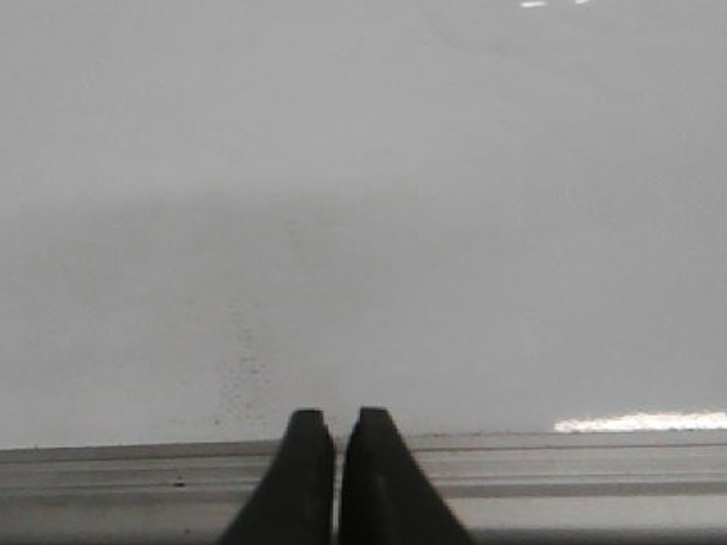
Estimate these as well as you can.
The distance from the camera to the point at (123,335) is 17.0cm.
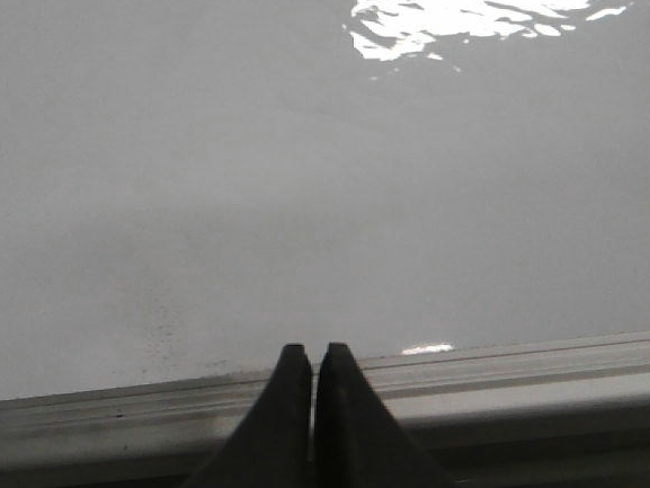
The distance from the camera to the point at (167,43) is 17.4cm.
